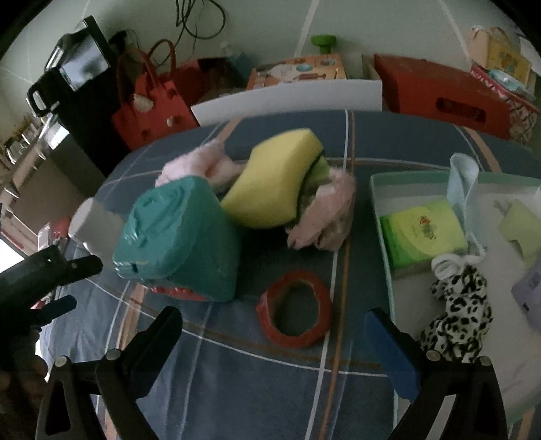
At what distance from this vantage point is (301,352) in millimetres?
135

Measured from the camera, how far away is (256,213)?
16.8cm

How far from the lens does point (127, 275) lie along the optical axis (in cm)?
12.5

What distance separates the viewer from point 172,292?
0.152 metres

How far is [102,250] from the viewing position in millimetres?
181

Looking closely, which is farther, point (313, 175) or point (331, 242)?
point (313, 175)

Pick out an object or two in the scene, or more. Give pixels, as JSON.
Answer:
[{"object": "red ring", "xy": [295, 309]}]

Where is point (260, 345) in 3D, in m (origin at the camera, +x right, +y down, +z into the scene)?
(-0.008, 0.094, 0.145)

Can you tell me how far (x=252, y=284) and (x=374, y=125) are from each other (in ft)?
0.909

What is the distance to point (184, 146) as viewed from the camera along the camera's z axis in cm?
38.0

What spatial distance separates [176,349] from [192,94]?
1.720ft

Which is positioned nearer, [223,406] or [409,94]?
[223,406]

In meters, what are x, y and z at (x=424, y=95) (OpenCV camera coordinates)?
(0.312, -0.270, 0.314)

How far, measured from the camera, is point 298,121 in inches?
12.79

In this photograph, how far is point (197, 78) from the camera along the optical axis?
454 mm

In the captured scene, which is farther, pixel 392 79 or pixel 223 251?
pixel 392 79

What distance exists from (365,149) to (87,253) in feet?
1.519

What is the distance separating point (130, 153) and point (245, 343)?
0.574 m
